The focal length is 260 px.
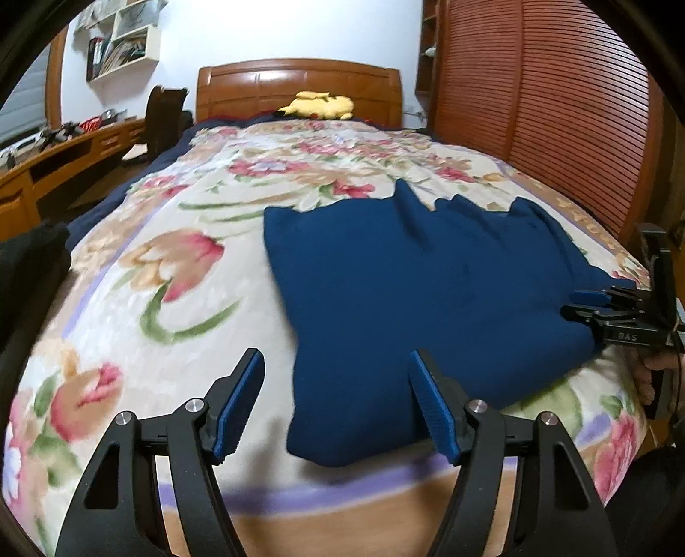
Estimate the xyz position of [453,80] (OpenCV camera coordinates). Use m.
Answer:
(0.682, -1.202, 1.067)

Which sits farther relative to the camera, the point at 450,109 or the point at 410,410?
the point at 450,109

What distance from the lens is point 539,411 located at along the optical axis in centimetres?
12.9

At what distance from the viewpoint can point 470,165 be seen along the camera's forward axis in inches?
28.71

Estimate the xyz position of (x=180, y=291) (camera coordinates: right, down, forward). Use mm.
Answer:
(-146, 4, 218)

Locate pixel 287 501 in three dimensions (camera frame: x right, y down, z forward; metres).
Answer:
(-0.024, 0.108, 0.099)

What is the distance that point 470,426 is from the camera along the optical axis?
0.065 metres

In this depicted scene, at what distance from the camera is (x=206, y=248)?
274 mm

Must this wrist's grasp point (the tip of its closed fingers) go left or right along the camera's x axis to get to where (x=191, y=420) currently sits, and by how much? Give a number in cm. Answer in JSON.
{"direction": "left", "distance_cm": 4.2}

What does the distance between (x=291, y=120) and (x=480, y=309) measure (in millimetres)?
1439

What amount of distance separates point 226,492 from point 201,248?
0.830 ft

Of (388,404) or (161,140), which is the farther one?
(161,140)

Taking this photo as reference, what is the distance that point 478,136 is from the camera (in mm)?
1036

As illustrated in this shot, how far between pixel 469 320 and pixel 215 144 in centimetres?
114.6

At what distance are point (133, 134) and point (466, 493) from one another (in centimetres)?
190.4

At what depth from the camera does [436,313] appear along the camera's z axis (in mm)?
158

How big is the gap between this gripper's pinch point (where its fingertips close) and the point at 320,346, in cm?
1.0

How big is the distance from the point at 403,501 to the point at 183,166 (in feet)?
2.862

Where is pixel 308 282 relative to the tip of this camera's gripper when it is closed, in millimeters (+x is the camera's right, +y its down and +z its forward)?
(-19, -38, 54)

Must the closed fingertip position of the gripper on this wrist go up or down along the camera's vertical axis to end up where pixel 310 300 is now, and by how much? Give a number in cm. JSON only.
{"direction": "up", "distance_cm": 2.7}

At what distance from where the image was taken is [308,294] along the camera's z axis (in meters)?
0.174

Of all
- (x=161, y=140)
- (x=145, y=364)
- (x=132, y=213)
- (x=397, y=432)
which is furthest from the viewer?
(x=161, y=140)

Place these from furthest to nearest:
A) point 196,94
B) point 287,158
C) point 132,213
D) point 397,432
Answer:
point 196,94 → point 287,158 → point 132,213 → point 397,432

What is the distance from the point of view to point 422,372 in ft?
0.313

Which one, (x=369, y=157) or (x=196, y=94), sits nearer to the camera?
(x=369, y=157)

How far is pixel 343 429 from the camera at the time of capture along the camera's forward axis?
3.90 inches

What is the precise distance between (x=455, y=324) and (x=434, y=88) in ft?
5.640
